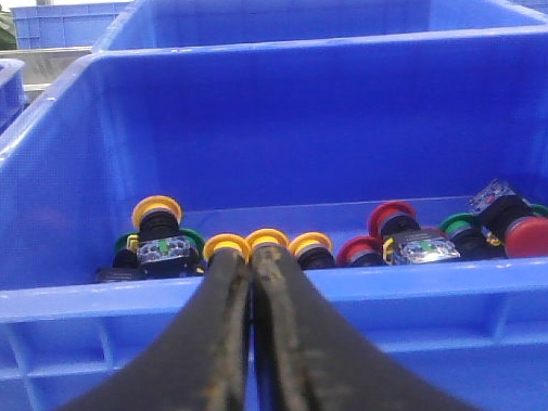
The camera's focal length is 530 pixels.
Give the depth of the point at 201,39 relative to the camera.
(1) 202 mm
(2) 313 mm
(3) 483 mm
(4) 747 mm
4
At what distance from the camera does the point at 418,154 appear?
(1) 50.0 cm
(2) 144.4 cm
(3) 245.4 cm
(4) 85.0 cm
1
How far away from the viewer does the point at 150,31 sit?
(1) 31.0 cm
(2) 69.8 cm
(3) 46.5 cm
2
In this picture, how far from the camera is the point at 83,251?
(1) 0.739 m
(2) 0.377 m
2
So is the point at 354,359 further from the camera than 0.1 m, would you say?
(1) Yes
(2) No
2
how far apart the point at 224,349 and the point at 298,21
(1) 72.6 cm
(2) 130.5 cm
1
